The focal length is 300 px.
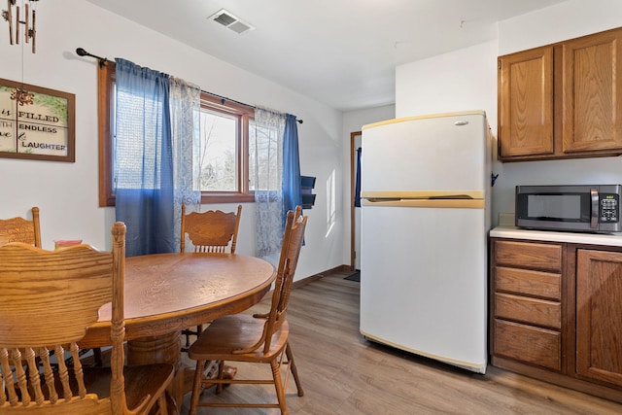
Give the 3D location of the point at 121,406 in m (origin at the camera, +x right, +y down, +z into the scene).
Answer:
(-0.54, 0.57, 0.87)

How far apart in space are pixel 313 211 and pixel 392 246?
81.4 inches

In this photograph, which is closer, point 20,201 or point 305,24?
point 20,201

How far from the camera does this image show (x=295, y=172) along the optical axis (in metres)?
3.63

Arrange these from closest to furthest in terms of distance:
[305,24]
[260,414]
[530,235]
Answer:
[260,414]
[530,235]
[305,24]

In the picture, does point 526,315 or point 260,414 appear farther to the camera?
point 526,315

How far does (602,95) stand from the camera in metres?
1.89

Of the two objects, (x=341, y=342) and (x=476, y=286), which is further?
(x=341, y=342)

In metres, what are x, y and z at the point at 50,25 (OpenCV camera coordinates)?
(-1.62, -1.13, 1.88)

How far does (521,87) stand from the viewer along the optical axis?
214 centimetres

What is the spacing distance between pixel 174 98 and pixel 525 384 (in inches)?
125

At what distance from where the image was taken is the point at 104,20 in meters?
2.13

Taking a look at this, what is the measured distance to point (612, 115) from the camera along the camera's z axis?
6.12 feet

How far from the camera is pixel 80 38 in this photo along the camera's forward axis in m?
2.02

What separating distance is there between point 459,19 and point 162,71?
2.35m

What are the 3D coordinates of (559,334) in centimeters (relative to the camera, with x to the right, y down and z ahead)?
(149, 76, 182)

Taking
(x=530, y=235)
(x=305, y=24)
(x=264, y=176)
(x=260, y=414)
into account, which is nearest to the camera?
(x=260, y=414)

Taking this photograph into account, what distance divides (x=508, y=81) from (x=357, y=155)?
2.55 meters

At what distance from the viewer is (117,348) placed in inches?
33.0

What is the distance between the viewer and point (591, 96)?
6.31ft

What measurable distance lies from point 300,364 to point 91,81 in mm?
2413

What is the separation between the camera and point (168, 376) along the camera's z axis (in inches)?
44.8

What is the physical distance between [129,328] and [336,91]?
357 cm
